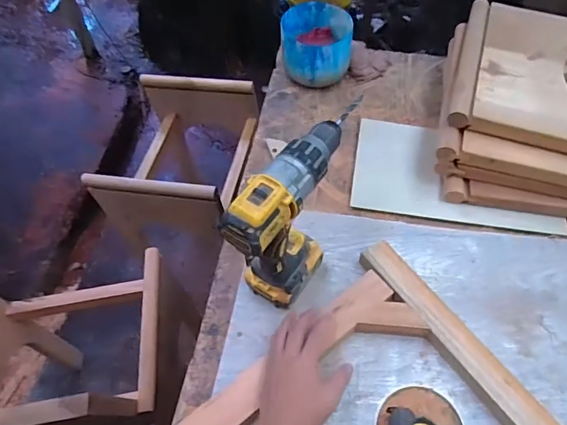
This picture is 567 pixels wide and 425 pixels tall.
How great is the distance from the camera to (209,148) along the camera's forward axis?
228.1 cm

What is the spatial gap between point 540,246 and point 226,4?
1907mm

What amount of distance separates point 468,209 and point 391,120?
0.26m

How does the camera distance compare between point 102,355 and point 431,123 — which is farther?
point 102,355

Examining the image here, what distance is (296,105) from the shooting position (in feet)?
3.24

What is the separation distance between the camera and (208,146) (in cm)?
227.7

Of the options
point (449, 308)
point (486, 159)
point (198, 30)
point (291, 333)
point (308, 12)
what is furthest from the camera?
point (198, 30)

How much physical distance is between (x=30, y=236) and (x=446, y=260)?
1.82m

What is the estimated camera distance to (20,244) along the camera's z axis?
77.01 inches

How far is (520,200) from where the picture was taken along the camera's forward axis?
774 mm

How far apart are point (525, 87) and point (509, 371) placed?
50.9 cm

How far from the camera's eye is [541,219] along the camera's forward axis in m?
0.78

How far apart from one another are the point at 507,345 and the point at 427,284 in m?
0.15

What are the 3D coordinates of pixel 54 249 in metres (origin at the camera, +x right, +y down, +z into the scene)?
(-0.984, 0.160, 2.004)

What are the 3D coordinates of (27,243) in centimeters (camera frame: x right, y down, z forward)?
(-107.6, 12.9, 196.6)

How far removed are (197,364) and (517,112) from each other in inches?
26.72

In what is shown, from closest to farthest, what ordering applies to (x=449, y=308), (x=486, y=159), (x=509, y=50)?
(x=449, y=308)
(x=486, y=159)
(x=509, y=50)

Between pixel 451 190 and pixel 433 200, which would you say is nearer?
pixel 451 190

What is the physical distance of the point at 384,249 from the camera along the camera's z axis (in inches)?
28.32

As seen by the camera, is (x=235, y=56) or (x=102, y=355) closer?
(x=102, y=355)

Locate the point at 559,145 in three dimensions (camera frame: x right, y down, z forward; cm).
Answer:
(48.3, -11.8, 74.0)

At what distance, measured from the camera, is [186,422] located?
0.59 m

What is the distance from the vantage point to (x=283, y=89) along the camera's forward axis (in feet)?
3.36
